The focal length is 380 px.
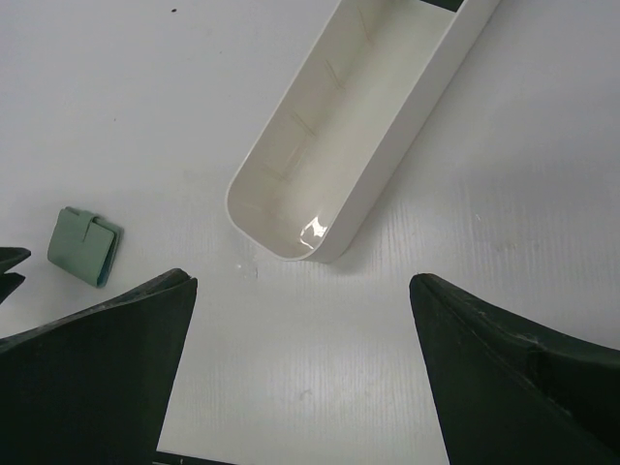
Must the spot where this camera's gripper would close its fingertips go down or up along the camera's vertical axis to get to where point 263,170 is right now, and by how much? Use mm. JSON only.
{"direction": "up", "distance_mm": 74}

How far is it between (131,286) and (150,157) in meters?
0.161

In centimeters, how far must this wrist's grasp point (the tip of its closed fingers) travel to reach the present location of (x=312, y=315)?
23.3

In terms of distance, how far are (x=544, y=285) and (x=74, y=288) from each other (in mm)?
533

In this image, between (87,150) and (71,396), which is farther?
(87,150)

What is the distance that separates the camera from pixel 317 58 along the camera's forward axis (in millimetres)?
332

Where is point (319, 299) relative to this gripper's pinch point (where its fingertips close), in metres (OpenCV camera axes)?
(0.014, 0.050, 0.223)

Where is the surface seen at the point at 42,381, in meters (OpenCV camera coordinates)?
(-0.045, 0.026, 0.064)

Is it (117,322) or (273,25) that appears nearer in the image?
(117,322)

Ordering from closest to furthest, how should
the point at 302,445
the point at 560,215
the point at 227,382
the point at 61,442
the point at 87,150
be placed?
1. the point at 61,442
2. the point at 560,215
3. the point at 302,445
4. the point at 227,382
5. the point at 87,150

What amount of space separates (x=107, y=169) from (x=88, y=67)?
16.8 cm

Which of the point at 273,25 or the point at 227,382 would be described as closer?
the point at 227,382

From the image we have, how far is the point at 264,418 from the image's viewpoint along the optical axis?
0.376 m

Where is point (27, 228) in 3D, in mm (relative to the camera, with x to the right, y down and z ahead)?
(-404, -2, 543)

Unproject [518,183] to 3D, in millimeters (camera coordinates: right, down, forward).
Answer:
(181, -39, 323)

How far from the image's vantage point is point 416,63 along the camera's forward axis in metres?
0.367

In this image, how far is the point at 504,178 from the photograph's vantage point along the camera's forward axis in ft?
1.075

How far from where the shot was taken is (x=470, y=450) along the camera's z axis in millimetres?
95

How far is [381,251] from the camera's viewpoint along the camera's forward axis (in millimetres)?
357

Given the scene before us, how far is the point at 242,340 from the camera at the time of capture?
1.298 ft

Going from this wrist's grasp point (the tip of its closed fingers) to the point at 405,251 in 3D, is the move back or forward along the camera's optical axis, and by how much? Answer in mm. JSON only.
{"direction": "forward", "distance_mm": 200}

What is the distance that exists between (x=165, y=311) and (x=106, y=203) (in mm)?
437

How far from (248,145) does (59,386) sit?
1.244 feet

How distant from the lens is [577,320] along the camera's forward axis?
29.5 centimetres

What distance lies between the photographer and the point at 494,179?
0.330 metres

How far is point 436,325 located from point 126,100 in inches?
20.52

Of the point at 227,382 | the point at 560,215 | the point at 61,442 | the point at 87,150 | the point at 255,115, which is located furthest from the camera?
the point at 87,150
